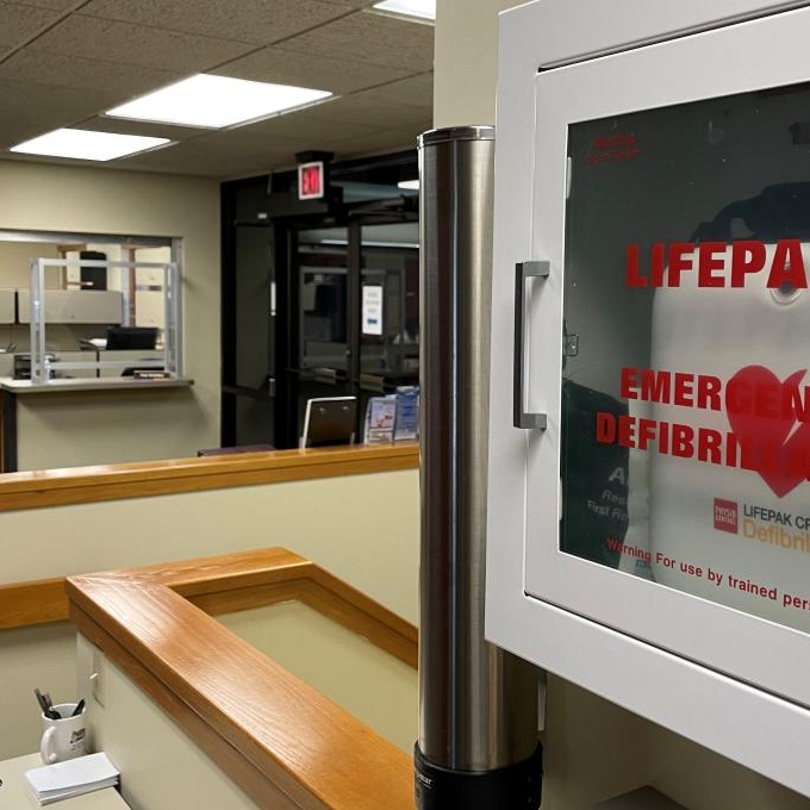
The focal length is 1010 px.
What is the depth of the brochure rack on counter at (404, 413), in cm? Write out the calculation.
Edge pixels: (407, 386), (406, 440)
Actual size ≈ 23.2 cm
Size in pixels = √((407 - 406)² + (440 - 386)²) = 54 px
Depth = focal length · actual size / size in pixels = 1010 · 23.2 / 54 = 433.9 cm
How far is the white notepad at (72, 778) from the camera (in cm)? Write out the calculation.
Edge pixels: (30, 788), (116, 767)
Actual size ≈ 17.8 cm
Size in pixels = √((116 - 30)² + (788 - 767)²) = 89 px
Depth = focal length · actual size / size in pixels = 1010 · 17.8 / 89 = 202.0 cm
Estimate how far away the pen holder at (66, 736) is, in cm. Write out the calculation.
Edge pixels: (63, 703), (63, 761)
Actual size ≈ 12.5 cm
Size in pixels = 761 - 703 = 58 px
Depth = focal length · actual size / size in pixels = 1010 · 12.5 / 58 = 217.7 cm
